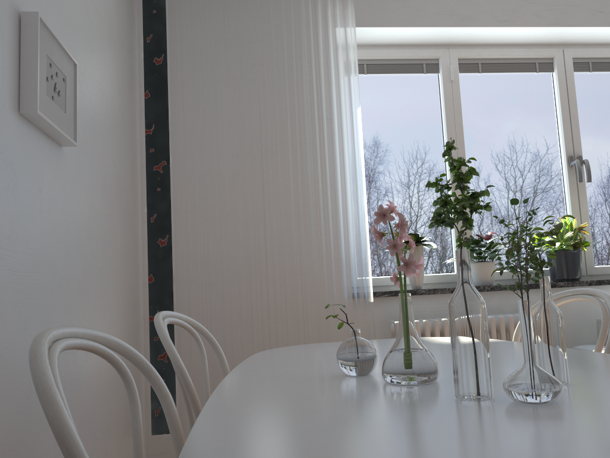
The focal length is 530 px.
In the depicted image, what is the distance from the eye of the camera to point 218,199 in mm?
2770

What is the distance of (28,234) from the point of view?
1370 millimetres

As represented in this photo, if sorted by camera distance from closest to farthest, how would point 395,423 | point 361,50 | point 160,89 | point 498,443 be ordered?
point 498,443
point 395,423
point 160,89
point 361,50

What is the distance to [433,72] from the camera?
3.30m

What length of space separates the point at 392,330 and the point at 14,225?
1882 millimetres

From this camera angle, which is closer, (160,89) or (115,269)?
(115,269)

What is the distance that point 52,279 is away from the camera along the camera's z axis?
59.8 inches

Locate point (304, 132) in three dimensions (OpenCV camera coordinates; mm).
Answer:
(-5, -574, 2877)

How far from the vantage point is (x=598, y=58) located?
11.2ft

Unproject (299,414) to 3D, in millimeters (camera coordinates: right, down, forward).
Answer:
(-8, 260, 779)

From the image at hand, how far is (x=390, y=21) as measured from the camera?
10.0 ft

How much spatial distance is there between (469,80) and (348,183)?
45.9 inches

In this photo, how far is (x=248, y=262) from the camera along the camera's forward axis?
2.77 meters

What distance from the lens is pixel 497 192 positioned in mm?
3277

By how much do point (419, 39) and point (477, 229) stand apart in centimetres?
121

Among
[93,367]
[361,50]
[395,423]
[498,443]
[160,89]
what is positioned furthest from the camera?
[361,50]

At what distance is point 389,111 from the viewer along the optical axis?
327 cm

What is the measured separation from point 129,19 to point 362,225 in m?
1.61

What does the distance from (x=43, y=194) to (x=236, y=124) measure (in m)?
1.46

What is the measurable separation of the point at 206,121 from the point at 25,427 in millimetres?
1852

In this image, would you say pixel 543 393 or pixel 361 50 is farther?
pixel 361 50

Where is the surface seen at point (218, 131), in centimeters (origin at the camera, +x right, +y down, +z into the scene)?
(-46, -57, 280)

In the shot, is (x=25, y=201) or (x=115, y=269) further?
(x=115, y=269)
